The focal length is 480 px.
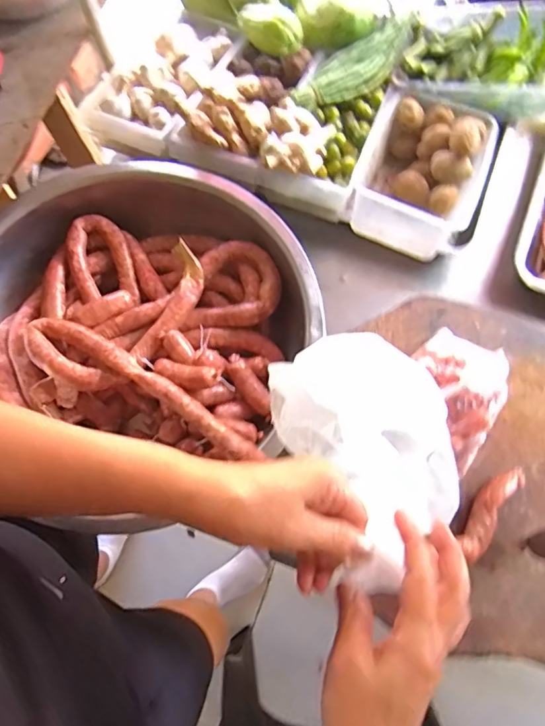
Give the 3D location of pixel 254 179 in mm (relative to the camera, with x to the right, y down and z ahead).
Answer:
(-24, -246, 650)

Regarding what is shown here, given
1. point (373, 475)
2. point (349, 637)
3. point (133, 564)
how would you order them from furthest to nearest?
point (133, 564)
point (373, 475)
point (349, 637)

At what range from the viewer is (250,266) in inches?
25.13

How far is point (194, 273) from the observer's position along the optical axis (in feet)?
2.06

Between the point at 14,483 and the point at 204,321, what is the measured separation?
1.192ft

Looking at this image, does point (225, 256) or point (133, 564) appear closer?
point (225, 256)

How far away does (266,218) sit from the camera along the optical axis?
630mm

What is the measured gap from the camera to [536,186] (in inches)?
28.35

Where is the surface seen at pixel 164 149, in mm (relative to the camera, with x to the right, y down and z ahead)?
(-143, -281, 638)

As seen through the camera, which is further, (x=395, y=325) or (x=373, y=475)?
(x=395, y=325)

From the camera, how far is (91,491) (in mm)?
310

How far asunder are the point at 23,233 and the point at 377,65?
546mm

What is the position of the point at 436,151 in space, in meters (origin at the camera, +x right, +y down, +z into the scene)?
(0.232, -0.298, 0.683)

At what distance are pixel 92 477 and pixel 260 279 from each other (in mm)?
393

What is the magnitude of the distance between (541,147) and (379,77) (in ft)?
0.86

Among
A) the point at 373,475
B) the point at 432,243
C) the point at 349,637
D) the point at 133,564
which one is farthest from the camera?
the point at 133,564

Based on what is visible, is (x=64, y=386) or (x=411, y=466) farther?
(x=64, y=386)

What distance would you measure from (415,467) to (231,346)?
288mm

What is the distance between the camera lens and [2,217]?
60.6 centimetres

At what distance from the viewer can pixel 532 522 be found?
531 millimetres

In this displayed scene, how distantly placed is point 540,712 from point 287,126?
52.42 inches

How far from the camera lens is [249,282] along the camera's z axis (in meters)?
0.65

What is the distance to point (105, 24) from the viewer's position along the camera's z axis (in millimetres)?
857
